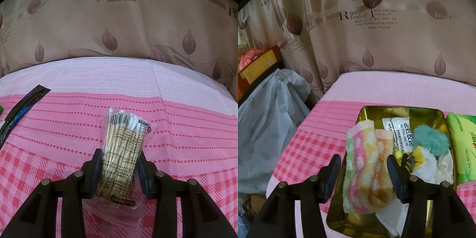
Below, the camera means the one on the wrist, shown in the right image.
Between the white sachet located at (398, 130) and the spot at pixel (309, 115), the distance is 28 cm.
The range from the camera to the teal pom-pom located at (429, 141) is 14 cm.
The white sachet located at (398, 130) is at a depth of 22 cm.
